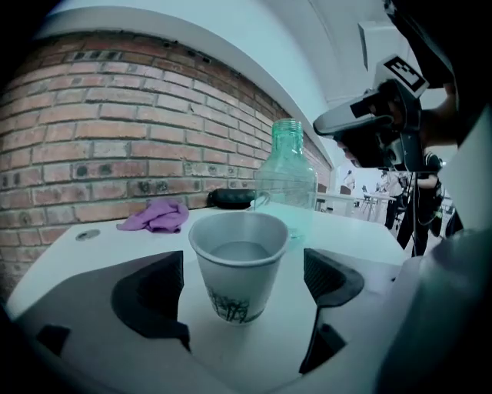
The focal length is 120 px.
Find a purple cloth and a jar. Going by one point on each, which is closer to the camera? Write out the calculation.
Purple cloth: pixel (163, 215), depth ≈ 25.8 cm
Jar: pixel (286, 181), depth ≈ 18.9 cm
Comparison: 18.9 < 25.8
Closer to the camera: jar
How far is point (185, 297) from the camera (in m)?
0.089
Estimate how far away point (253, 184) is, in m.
0.629
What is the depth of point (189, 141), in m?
0.364
